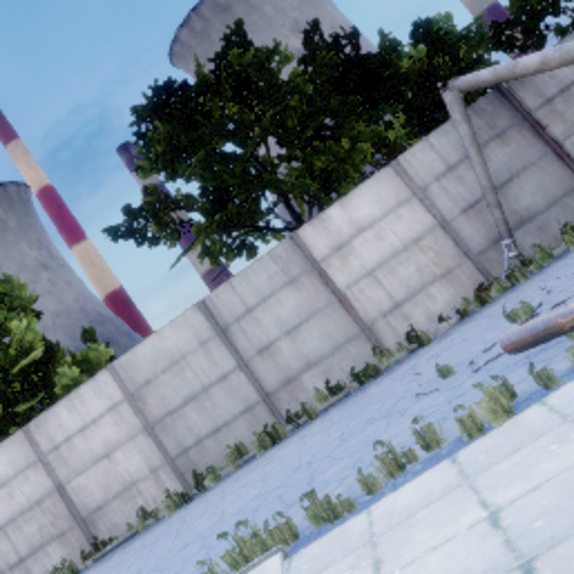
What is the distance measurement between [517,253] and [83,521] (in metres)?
12.2

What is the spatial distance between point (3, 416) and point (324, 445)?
35.2ft

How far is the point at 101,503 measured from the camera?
1832 centimetres

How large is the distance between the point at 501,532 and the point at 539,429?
177cm

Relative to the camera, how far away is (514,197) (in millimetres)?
17723

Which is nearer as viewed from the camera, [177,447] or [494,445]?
[494,445]

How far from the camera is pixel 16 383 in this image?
66.0 ft

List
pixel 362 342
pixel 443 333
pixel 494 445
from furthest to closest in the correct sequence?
pixel 362 342 → pixel 443 333 → pixel 494 445

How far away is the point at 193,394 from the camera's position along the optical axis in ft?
59.6

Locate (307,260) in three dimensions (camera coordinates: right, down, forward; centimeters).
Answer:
(31, -74, 1816)

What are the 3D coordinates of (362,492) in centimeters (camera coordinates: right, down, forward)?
(73, 227, 880)

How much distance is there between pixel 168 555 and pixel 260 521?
110 inches

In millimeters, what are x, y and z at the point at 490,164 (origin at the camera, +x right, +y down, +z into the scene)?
(4422, -2945, 17752)

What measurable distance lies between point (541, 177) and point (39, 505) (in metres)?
14.7

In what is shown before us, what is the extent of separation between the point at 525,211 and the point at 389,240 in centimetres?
297

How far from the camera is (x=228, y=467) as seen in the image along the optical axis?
17.2 metres

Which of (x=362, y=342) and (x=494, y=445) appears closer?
(x=494, y=445)

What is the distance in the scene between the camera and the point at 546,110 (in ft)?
57.5

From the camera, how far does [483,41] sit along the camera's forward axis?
75.5ft

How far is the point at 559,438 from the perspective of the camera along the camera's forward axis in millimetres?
6700

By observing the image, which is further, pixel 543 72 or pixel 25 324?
pixel 25 324

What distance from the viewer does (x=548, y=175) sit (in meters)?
17.7

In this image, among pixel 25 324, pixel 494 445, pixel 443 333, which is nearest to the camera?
pixel 494 445
